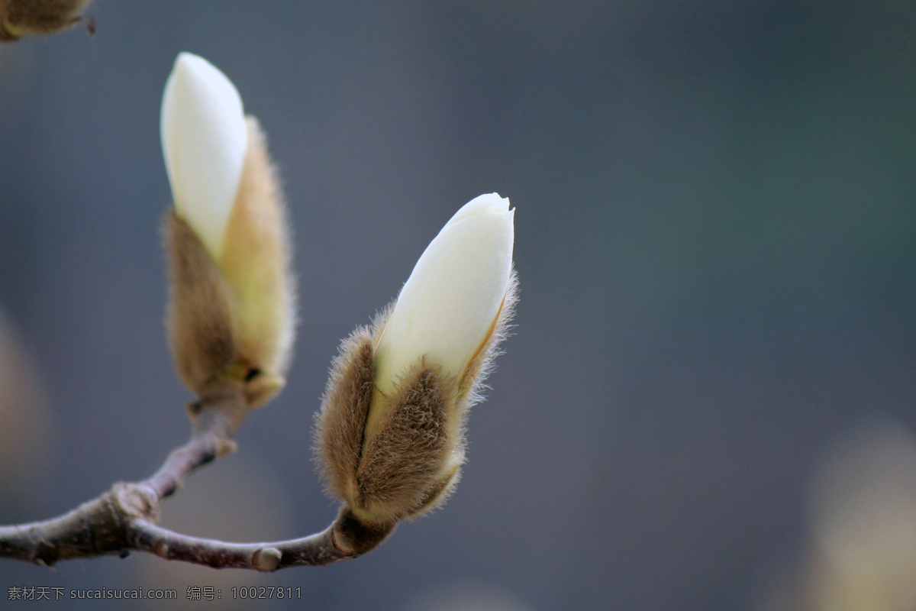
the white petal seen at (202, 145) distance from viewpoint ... 16 centimeters.
